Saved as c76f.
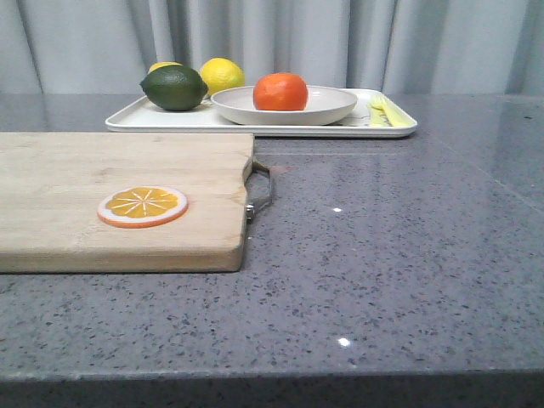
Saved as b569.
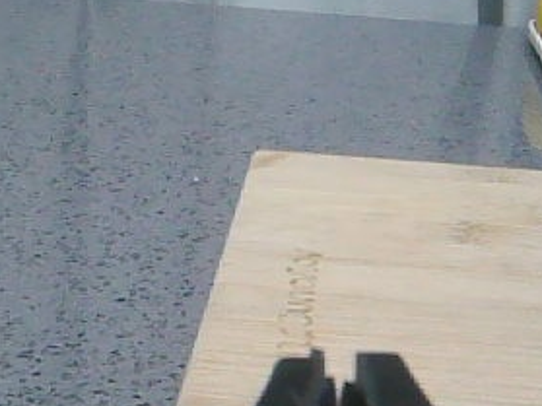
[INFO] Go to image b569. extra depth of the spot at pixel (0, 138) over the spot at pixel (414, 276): 13.0 centimeters
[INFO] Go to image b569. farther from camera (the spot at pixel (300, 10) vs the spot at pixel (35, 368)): the spot at pixel (300, 10)
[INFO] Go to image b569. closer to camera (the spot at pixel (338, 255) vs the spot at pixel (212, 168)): the spot at pixel (338, 255)
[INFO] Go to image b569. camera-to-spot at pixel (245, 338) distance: 25.7 centimeters
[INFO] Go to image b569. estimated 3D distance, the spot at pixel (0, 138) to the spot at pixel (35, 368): 18.3 centimeters
